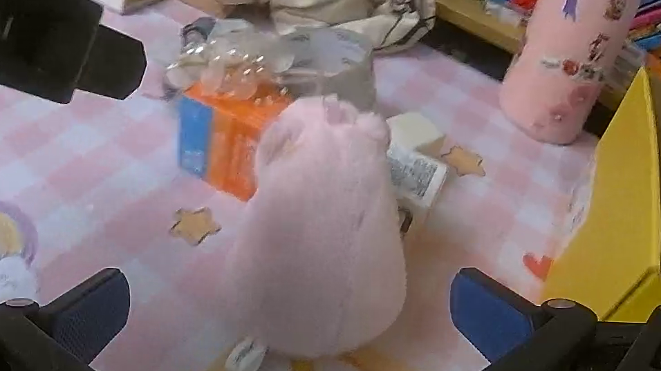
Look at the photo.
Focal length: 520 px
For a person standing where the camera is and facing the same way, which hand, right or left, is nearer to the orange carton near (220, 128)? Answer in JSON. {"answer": "left"}
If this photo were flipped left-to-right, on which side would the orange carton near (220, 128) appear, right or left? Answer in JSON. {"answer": "right"}
